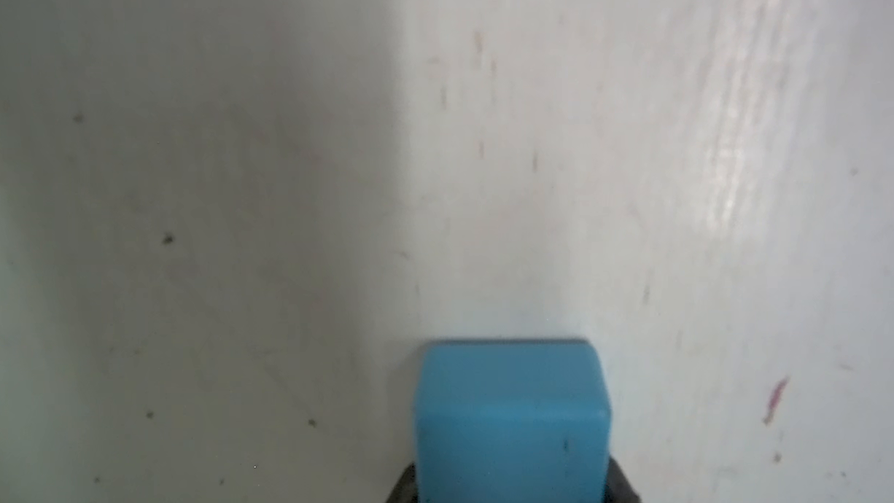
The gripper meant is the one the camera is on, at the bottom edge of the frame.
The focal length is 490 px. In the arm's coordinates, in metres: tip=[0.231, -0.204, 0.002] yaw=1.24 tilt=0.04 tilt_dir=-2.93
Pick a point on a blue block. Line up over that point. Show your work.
Blue block: pixel (509, 402)
Spot straight below the gripper: (514, 483)
Error right in the picture ≈ -0.001 m
Error up in the picture ≈ 0.033 m
Picture right, in the arm's axes = (cos(yaw), sin(yaw)) = (cos(1.24), sin(1.24)) = (0.325, 0.946)
Picture up, in the arm's axes = (-sin(yaw), cos(yaw)) = (-0.946, 0.325)
Move = error right × picture right + error up × picture up = -0.001 × (0.325, 0.946) + 0.033 × (-0.946, 0.325) = (-0.032, 0.010) m
Goal = tip + move = (0.231, -0.204) + (-0.032, 0.010) = (0.199, -0.194) m
Length of the move = √((-0.032)² + 0.010²) = 0.034 m
Already lined up (within 0.02 m)? 0.034 ≥ 0.02, so no
